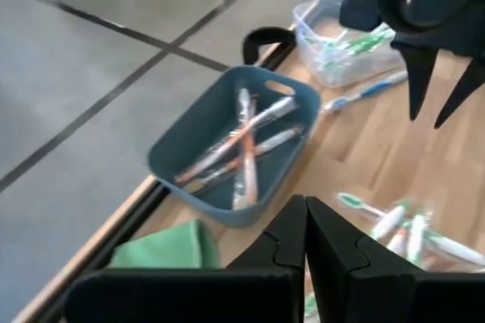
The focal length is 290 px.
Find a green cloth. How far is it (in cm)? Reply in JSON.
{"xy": [180, 247], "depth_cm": 32.3}
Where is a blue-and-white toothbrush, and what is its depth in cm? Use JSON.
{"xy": [399, 76], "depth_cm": 48.5}
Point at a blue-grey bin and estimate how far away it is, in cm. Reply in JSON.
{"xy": [207, 121], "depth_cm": 39.4}
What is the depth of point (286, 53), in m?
0.534
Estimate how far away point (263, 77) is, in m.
0.405
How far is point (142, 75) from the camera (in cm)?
183.9
